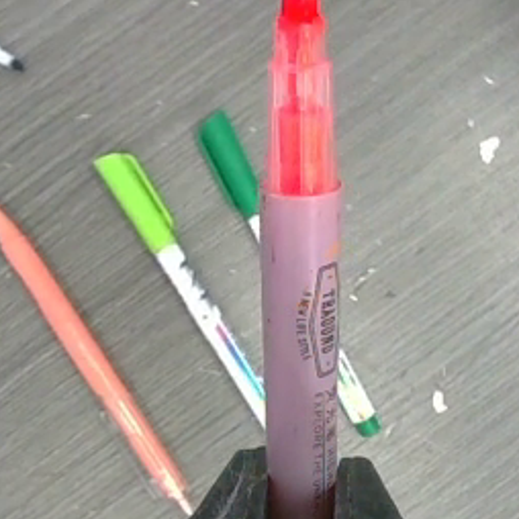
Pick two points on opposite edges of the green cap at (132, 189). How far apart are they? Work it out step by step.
Real size: about 4.0 cm
Opposite edges: (109, 154), (169, 244)
Apparent size = sqrt((169 - 109)^2 + (244 - 154)^2) = 108 px
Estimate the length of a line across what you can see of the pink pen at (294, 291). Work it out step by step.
Real size: about 1.0 cm
Opposite edges: (262, 291), (338, 291)
Apparent size = 338 - 262 = 76 px
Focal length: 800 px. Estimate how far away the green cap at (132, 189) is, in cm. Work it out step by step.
Depth = focal length * real size / apparent size = 800 * 4.0 / 108 = 29.6 cm
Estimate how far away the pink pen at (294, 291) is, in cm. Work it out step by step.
Depth = focal length * real size / apparent size = 800 * 1.0 / 76 = 10.5 cm
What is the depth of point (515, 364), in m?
0.340
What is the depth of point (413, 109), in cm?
32.4
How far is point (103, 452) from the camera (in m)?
0.325
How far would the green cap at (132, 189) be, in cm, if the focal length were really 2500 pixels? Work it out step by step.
Depth = focal length * real size / apparent size = 2500 * 4.0 / 108 = 92.6 cm
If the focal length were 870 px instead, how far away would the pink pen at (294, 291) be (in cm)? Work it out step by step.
Depth = focal length * real size / apparent size = 870 * 1.0 / 76 = 11.4 cm
